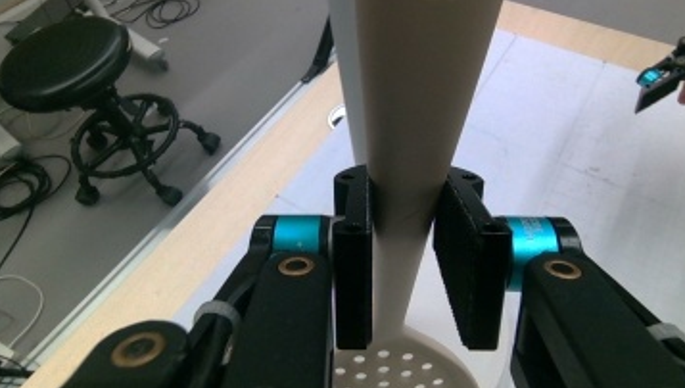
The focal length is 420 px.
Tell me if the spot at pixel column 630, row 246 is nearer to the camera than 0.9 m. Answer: yes
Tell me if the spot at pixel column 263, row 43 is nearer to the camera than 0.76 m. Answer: no
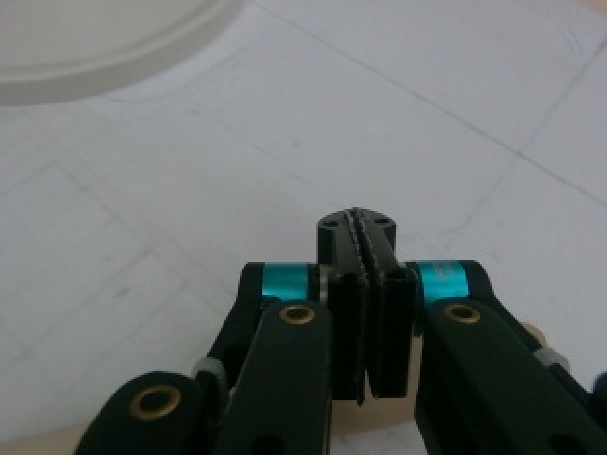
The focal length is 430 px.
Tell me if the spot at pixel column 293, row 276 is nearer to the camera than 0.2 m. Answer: yes
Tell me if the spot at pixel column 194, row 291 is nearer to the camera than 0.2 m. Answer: yes
